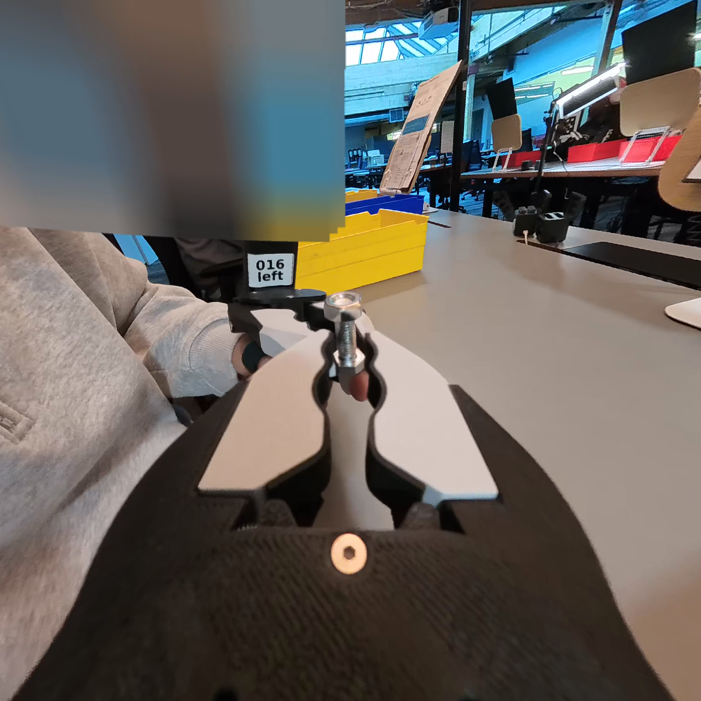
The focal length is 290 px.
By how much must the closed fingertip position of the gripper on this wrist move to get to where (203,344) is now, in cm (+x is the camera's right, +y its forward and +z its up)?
(-14.6, 14.6, -0.1)

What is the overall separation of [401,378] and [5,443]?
0.221 metres

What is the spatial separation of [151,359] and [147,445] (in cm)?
9.0

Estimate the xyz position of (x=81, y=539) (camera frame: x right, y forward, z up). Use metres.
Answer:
(-0.155, 0.169, -0.108)

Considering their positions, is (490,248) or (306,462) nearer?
(306,462)

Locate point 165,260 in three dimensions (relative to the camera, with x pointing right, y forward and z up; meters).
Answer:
(-0.638, 1.017, 0.313)

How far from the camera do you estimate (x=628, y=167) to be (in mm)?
1505

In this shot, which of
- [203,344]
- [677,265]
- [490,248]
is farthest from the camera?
[490,248]

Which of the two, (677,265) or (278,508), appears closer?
(278,508)

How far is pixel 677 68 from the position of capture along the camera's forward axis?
127.0 centimetres

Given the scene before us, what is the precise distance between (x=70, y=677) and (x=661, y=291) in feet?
1.993

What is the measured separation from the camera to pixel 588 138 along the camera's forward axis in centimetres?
238.7

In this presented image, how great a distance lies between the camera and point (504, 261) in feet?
1.969

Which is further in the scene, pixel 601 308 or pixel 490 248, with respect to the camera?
pixel 490 248

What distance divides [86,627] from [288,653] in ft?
0.105

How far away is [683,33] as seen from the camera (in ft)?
3.932

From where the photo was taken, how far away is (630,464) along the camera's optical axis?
0.211 m

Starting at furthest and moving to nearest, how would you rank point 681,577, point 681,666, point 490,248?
point 490,248 > point 681,577 > point 681,666

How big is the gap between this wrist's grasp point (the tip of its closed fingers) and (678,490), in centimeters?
23.9

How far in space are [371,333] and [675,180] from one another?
0.423 meters

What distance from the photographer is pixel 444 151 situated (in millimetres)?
3548

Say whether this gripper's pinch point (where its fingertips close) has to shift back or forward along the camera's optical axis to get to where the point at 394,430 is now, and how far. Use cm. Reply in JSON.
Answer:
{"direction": "back", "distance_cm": 6.6}

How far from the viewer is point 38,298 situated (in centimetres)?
20.6

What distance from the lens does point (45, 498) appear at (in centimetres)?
17.2

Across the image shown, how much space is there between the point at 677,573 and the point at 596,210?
2.655 meters

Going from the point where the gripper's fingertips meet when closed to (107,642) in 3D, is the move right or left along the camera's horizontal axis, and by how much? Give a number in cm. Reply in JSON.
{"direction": "left", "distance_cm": 3.3}

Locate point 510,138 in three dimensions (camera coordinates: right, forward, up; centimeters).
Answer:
(124.8, 229.2, 164.9)
